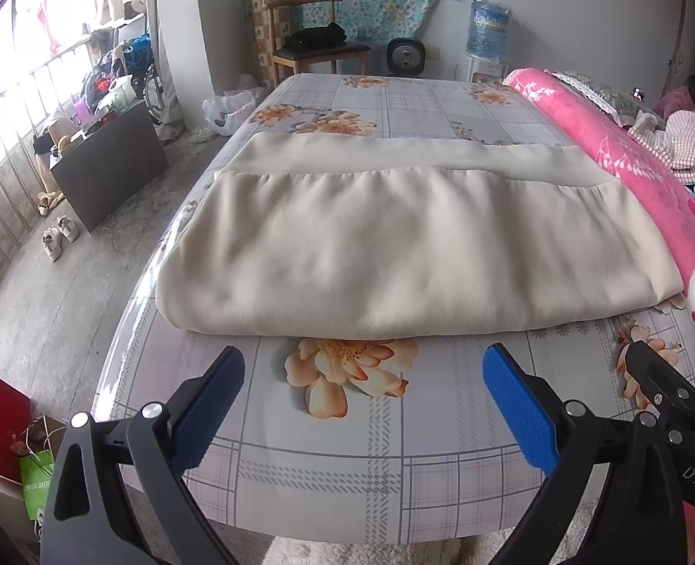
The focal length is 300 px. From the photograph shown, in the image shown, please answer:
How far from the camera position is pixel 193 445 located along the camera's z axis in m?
0.07

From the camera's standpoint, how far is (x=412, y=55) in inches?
54.49

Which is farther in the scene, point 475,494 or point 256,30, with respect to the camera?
point 256,30

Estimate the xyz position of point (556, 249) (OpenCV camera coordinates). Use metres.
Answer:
(0.182, -0.027, 0.213)

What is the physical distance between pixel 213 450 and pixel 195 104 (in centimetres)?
184.5

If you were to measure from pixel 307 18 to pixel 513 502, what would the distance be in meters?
2.21

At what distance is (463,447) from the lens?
0.15 metres

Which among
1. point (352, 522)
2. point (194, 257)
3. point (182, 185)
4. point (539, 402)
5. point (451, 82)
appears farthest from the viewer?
point (182, 185)

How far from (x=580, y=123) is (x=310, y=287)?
62.7 centimetres

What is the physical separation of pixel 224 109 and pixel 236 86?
0.30 m

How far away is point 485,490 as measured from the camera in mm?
135

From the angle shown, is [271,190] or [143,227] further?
[143,227]

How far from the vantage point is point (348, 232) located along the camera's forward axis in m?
0.22

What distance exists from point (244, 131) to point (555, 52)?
2.23 meters

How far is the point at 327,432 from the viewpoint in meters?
0.17

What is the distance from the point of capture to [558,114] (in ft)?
1.50

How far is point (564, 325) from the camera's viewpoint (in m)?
0.20

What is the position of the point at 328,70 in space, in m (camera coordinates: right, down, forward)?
(-0.139, -1.313, 1.518)

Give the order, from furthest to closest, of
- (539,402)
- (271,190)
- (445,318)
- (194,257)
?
(271,190) > (194,257) > (445,318) > (539,402)

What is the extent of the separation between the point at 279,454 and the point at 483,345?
15.6cm

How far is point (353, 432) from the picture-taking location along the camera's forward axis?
0.17m

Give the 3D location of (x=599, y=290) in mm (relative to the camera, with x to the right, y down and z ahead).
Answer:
(216, 10, 190)

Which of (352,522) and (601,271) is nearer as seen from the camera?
(352,522)
